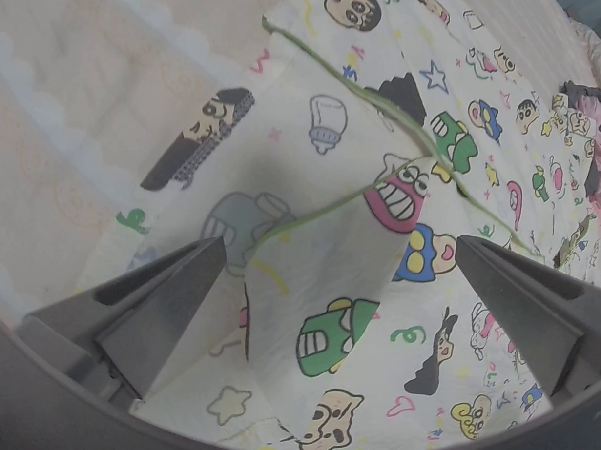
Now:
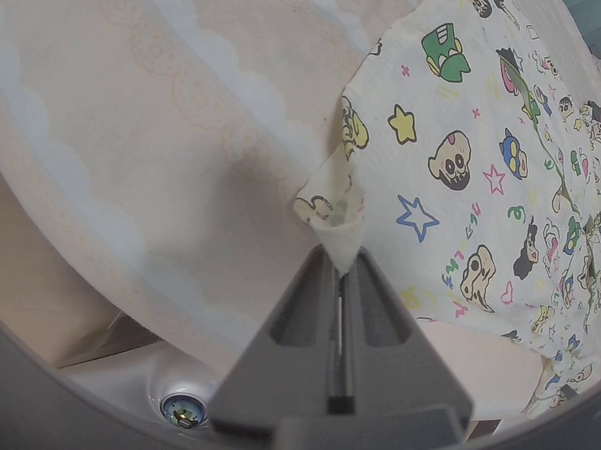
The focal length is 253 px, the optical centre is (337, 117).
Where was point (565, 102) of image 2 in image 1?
[526, 105]
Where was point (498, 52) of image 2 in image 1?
[386, 87]
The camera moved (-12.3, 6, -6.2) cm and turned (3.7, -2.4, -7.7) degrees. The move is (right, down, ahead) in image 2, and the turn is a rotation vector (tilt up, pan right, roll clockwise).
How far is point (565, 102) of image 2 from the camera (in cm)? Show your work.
In image 1: (526, 105)
Lens distortion: too large to triangulate
Depth by eye ≈ 32.6 cm
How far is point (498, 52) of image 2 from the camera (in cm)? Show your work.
In image 1: (386, 87)
Lens distortion: too large to triangulate
Depth by eye ≈ 22.8 cm
